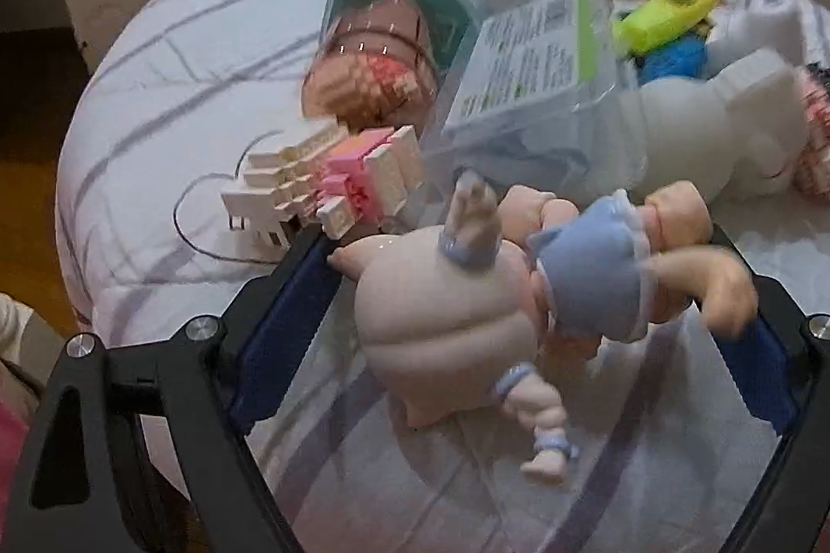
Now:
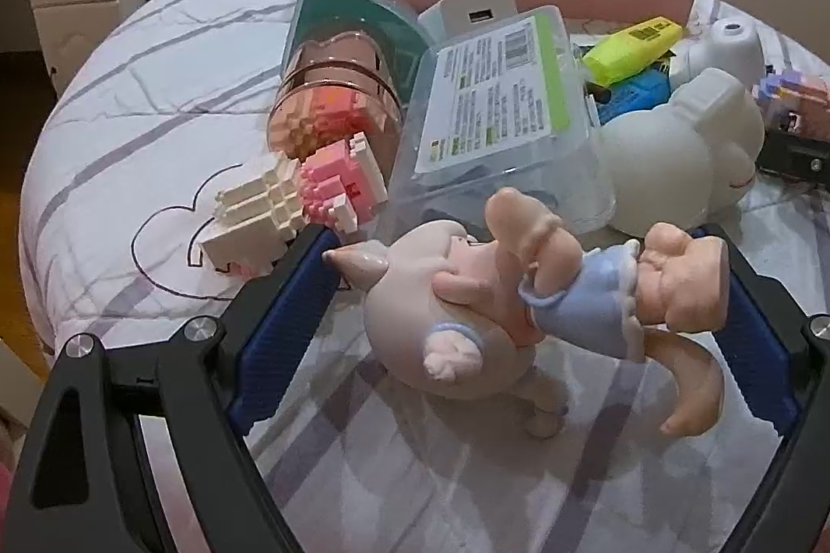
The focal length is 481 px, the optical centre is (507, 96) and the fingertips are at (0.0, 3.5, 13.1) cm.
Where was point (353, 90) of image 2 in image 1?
[389, 57]
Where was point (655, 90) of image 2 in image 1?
[691, 57]
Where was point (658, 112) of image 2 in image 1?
[697, 83]
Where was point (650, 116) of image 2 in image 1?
[688, 85]
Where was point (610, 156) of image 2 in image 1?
[650, 124]
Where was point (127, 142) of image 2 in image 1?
[165, 112]
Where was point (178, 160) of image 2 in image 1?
[218, 127]
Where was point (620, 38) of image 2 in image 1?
[658, 4]
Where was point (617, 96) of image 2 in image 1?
[654, 62]
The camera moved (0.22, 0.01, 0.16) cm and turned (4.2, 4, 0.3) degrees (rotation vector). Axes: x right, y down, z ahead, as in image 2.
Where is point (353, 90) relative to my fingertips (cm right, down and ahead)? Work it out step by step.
Same point in image 1: (389, 57)
Lens distortion: small
Corrected for the turn = (389, 57) rotated by (-4.2, -4, -0.3) degrees = (353, 93)
Shift in y = 93 - 90 = 3 px, too small to triangulate
Estimated depth ≈ 14.2 cm
Right of the camera ≈ -4.7 cm
Down from the camera ≈ -0.2 cm
Offset = (right, down, depth) - fingertips = (-4.7, -0.2, 14.2) - (0.0, 3.5, 13.1) = (-4.7, -3.7, 1.1) cm
Would the fingertips close on that exact spot? no
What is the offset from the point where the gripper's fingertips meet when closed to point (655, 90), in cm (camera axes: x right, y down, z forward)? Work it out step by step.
Same point in image 1: (691, 57)
Lens distortion: small
Corrected for the turn = (691, 57) rotated by (-4.2, -4, -0.3) degrees = (653, 92)
Shift in x = 653 - 655 = -2 px, too small to triangulate
Estimated depth ≈ 23.1 cm
Right of the camera ≈ 7.3 cm
Down from the camera ≈ -0.3 cm
Offset = (right, down, depth) - fingertips = (7.3, -0.3, 23.1) - (0.0, 3.5, 13.1) = (7.3, -3.8, 10.0) cm
Would the fingertips close on that exact spot? no
